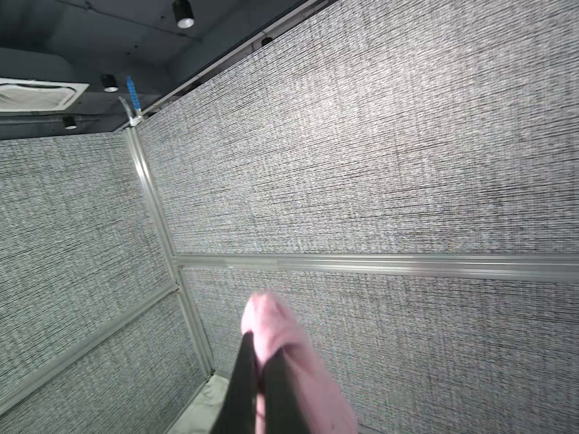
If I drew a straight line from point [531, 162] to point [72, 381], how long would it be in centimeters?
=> 111.2
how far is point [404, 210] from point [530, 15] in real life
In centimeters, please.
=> 30.2
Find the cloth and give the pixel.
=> [274, 319]
